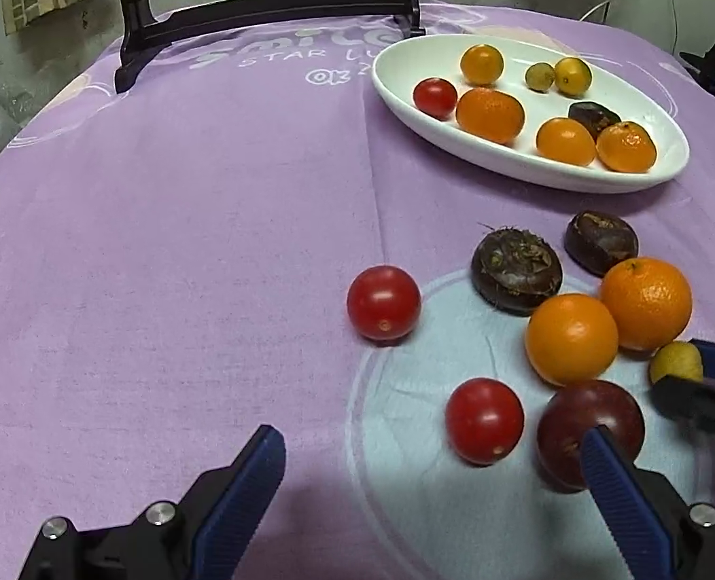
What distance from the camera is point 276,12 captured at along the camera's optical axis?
16.25 inches

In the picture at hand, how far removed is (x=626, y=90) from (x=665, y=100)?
89 millimetres

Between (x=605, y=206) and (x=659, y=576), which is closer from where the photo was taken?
(x=659, y=576)

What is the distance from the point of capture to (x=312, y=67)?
34.3 cm

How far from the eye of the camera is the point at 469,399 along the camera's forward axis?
131mm

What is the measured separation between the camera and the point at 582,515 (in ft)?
0.386

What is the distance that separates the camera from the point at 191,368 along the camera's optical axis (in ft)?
0.541

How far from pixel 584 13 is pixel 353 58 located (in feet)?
3.220

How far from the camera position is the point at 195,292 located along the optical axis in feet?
0.621

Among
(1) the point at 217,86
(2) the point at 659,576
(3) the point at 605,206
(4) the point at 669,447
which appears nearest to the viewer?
(2) the point at 659,576

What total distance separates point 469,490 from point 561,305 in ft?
0.253

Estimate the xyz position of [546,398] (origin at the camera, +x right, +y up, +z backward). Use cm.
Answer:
(7.5, -4.3, -15.1)

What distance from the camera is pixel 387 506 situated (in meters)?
0.128

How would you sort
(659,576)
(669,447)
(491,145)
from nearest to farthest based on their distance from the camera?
(659,576) → (669,447) → (491,145)

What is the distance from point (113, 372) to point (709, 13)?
1.615m

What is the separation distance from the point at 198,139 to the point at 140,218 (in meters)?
0.083

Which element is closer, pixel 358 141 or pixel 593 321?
pixel 593 321

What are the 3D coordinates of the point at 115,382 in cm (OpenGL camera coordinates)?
(-10.9, -3.8, -16.0)

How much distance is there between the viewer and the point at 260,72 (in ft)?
1.129

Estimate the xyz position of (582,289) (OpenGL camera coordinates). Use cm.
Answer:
(10.9, 0.1, -18.4)

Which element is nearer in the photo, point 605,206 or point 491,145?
point 491,145

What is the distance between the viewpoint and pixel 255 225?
0.707 feet

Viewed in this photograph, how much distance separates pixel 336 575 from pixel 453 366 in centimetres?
9.3
